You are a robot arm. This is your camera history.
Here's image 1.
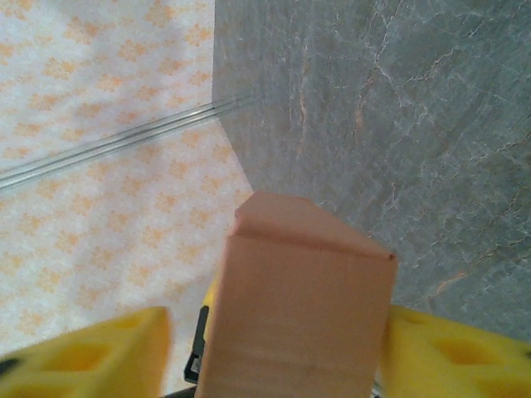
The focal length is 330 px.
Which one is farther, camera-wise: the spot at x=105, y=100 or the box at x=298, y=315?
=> The spot at x=105, y=100
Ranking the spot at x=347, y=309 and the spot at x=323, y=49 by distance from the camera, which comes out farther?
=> The spot at x=323, y=49
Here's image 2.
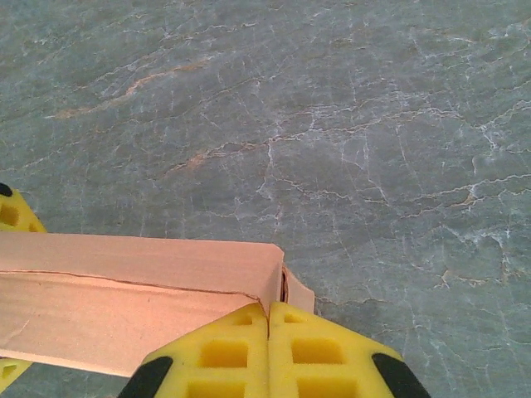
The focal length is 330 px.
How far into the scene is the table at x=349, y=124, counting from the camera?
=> 23.8 centimetres
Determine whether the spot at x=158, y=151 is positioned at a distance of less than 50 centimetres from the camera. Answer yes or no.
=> Yes
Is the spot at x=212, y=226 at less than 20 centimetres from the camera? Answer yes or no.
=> No
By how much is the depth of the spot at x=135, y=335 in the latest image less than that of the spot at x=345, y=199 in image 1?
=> 30.3 centimetres
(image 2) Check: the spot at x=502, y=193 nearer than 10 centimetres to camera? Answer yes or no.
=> No
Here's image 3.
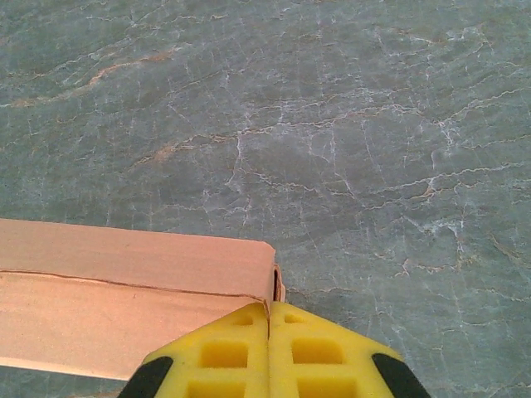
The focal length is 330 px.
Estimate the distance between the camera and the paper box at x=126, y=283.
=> 9.0 centimetres
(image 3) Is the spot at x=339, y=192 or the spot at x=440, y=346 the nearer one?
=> The spot at x=440, y=346
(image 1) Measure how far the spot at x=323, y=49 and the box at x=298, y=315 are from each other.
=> 31.1 centimetres
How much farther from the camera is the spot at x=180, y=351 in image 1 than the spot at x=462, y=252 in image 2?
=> 57.0 centimetres
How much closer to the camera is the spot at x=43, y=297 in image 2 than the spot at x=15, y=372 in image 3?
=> 10.4 centimetres
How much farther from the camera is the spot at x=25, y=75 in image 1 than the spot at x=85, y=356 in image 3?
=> 42.6 centimetres
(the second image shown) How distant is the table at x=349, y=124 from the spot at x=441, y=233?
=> 9.7 centimetres
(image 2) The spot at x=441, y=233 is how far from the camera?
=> 19.7 centimetres
